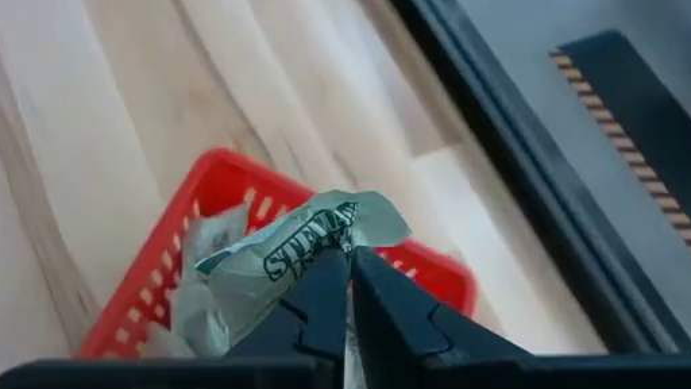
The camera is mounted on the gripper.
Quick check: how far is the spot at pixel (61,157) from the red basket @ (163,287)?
9.1 centimeters
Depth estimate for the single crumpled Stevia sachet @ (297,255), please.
10.2 centimeters
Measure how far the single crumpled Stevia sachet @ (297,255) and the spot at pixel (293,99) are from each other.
15.7 centimeters
